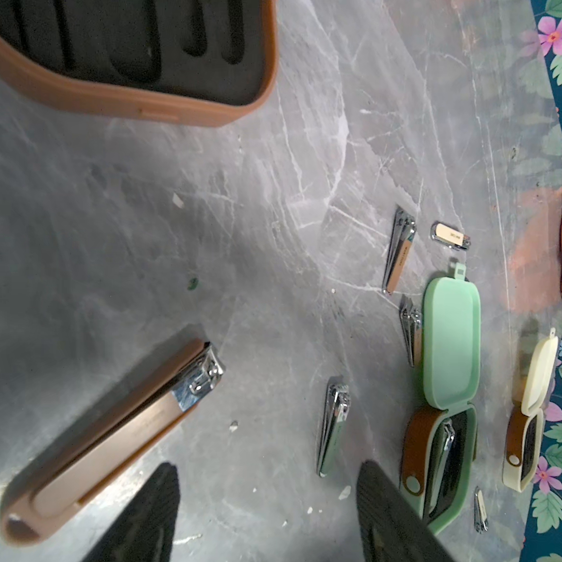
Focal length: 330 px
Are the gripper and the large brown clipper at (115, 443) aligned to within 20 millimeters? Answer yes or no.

no

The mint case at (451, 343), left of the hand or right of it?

right

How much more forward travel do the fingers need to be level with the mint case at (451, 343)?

approximately 18.6 centimeters

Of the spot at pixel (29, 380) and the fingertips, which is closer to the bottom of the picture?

the fingertips

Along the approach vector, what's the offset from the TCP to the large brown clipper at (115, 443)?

approximately 2.1 centimeters

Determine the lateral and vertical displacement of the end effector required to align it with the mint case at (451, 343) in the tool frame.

right by 16.4 centimeters and down by 8.6 centimeters

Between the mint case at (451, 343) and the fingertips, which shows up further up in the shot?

the mint case at (451, 343)

